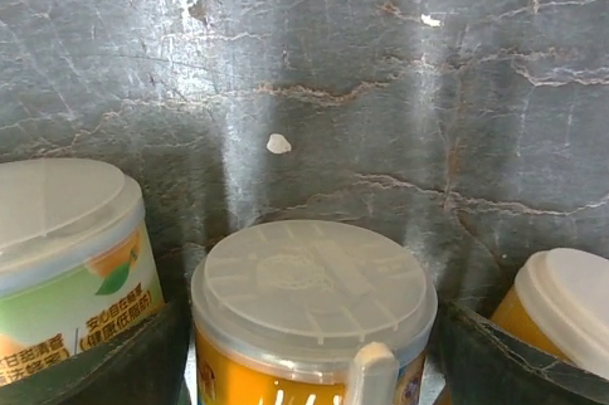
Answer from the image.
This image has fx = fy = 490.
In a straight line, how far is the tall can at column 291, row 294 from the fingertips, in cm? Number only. 3.1
